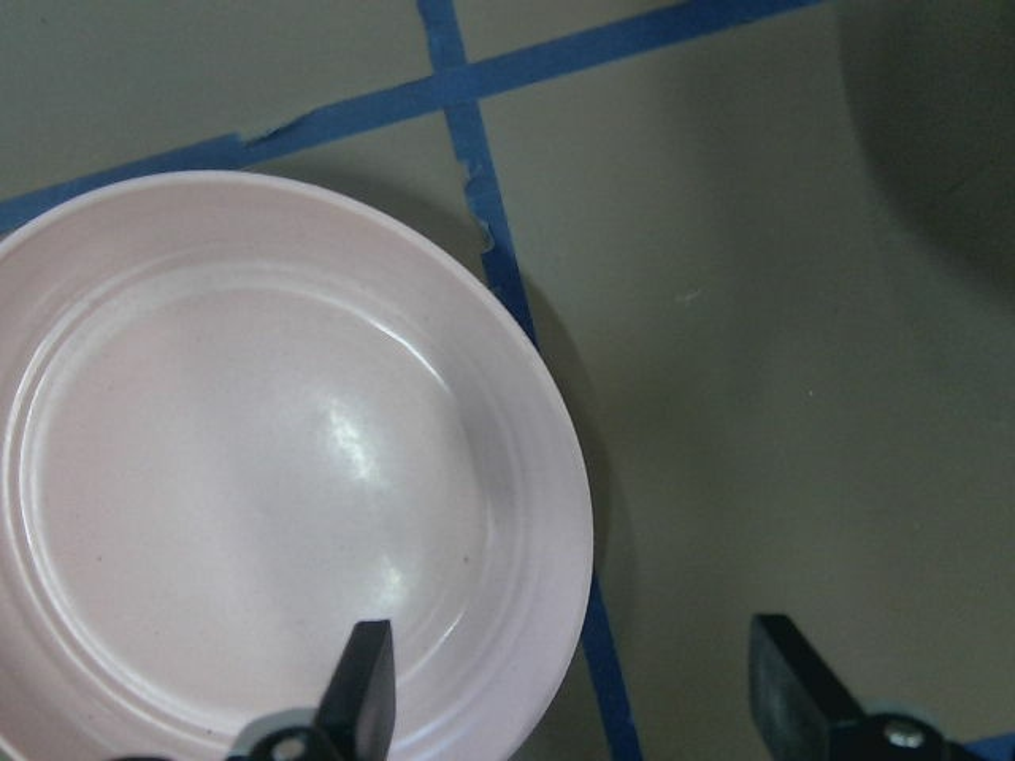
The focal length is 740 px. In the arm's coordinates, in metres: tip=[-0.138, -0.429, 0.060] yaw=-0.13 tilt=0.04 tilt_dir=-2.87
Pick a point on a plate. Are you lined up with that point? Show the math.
Plate: at (283, 428)
Spot straight below the gripper: (563, 558)
Error right in the picture ≈ -0.084 m
Error up in the picture ≈ 0.036 m
Picture right, in the arm's axes = (cos(yaw), sin(yaw)) = (cos(-0.13), sin(-0.13)) = (0.992, -0.130)
Picture up, in the arm's axes = (-sin(yaw), cos(yaw)) = (0.130, 0.992)
Move = error right × picture right + error up × picture up = -0.084 × (0.992, -0.130) + 0.036 × (0.130, 0.992) = (-0.079, 0.047) m
New position = tip + move = (-0.138, -0.429) + (-0.079, 0.047) = (-0.217, -0.382) m
Distance to move = √((-0.079)² + 0.047²) = 0.092 m
Lined up (within 0.02 m)? 0.092 ≥ 0.02, so no
